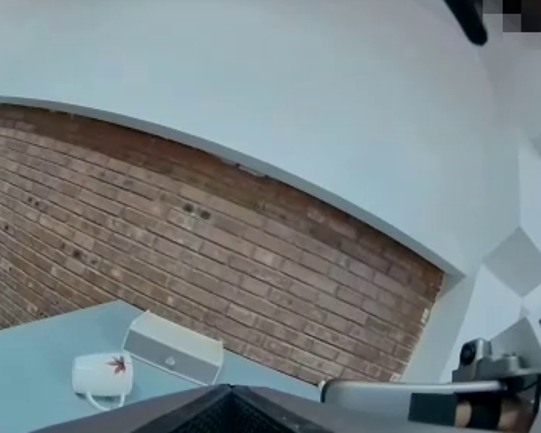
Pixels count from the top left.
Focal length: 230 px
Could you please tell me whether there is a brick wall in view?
Yes, there is.
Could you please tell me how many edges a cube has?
Twelve edges
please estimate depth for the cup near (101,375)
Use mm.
230 mm.
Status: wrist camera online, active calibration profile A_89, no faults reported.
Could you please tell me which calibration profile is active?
The active calibration profile is A_89.
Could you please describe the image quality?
Slightly soft, with wide-angle distortion
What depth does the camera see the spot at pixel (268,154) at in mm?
793 mm.
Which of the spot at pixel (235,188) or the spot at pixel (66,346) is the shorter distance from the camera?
The spot at pixel (66,346).
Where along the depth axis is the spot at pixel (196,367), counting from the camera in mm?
429 mm.
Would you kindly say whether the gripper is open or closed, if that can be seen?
I'm afraid it isn't clear from this view whether the gripper is open or closed.
